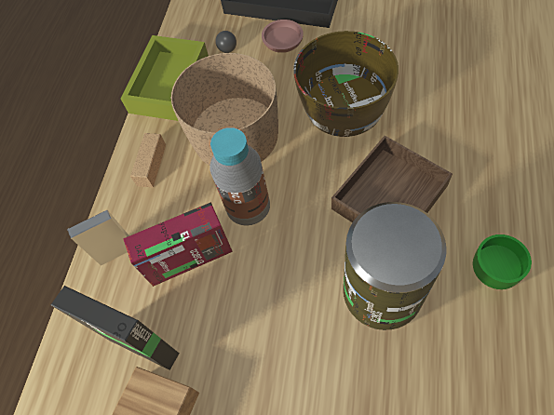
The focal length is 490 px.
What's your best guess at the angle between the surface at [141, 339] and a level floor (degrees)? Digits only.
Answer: 90
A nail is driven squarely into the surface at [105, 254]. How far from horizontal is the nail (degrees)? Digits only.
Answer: 0
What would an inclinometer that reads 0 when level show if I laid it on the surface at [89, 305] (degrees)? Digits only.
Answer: 0
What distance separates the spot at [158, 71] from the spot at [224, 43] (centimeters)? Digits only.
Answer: 8.7
